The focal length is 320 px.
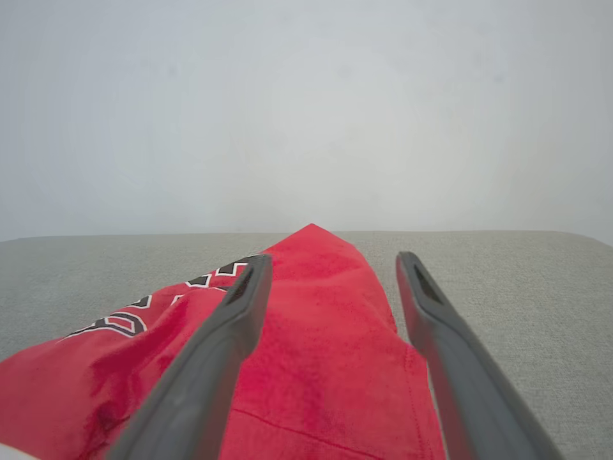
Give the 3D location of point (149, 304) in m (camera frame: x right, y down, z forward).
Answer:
(-0.130, 0.063, 0.272)

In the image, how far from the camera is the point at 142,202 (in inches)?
28.82

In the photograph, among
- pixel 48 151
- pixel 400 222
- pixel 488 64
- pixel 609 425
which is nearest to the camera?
pixel 609 425

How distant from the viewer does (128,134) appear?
67.9 centimetres

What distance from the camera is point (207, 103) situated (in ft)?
2.054

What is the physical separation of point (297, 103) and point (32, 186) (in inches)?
25.44

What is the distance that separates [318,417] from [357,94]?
531mm

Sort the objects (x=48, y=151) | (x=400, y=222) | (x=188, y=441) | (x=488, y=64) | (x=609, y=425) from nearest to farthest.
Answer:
1. (x=188, y=441)
2. (x=609, y=425)
3. (x=488, y=64)
4. (x=400, y=222)
5. (x=48, y=151)

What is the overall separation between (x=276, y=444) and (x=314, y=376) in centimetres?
4.4

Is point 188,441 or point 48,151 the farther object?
point 48,151

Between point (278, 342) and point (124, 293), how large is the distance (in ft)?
0.735

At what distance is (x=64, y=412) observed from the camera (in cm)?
19.4

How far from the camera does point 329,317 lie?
0.232m

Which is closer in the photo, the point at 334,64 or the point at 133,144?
the point at 334,64

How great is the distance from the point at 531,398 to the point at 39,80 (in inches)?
36.61

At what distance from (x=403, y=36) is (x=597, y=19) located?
311mm

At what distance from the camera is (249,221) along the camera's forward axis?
2.296 feet

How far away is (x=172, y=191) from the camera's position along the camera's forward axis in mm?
708

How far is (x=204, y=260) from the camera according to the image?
414 mm

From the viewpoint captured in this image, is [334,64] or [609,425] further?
[334,64]

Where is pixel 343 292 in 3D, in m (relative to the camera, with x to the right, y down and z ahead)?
(0.030, 0.051, 0.248)

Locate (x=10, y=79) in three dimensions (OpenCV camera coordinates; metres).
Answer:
(-0.591, -0.300, 0.685)

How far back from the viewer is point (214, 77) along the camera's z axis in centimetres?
60.5
